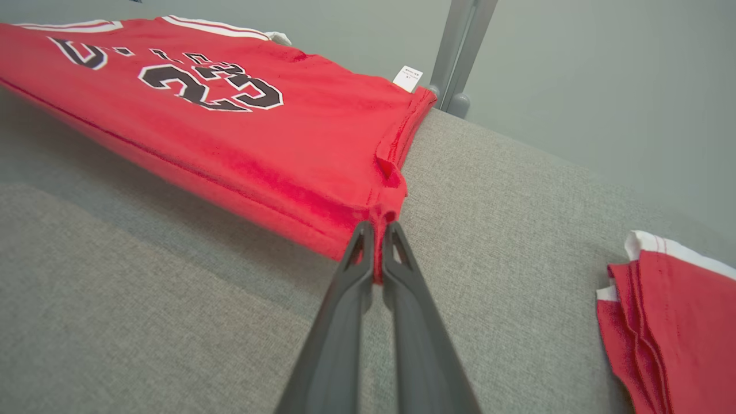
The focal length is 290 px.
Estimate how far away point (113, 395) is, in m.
0.129
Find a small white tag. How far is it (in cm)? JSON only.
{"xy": [407, 77], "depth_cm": 34.2}
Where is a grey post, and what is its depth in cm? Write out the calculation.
Location: (455, 45)
Endpoints: (439, 48), (475, 57)
Apparent span = sqrt((475 - 439)^2 + (57 - 48)^2) = 37 px
Actual span ≈ 7.2 cm
Depth = focal length * actual span / apparent span = 290 * 7.2 / 37 = 56.4 cm
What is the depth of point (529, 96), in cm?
53.6
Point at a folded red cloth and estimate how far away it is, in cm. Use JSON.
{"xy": [678, 321], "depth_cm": 15.2}
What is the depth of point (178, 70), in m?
0.254
